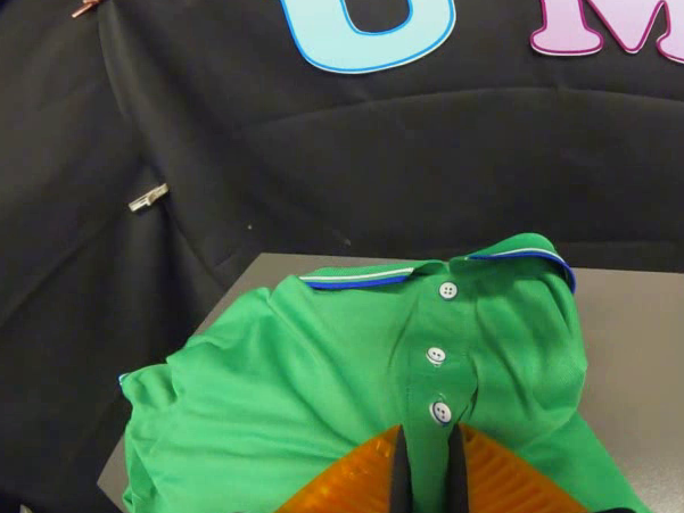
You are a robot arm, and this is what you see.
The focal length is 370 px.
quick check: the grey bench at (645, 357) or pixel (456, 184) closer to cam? The grey bench at (645, 357), I think.
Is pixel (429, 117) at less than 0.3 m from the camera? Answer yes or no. no
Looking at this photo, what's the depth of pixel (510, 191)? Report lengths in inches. Depth: 26.4 in.
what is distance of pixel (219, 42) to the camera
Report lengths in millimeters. Approximately 638 mm.
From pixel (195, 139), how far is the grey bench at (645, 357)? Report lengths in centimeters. roughly 95.7 cm
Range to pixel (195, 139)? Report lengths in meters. Close to 0.833 m.
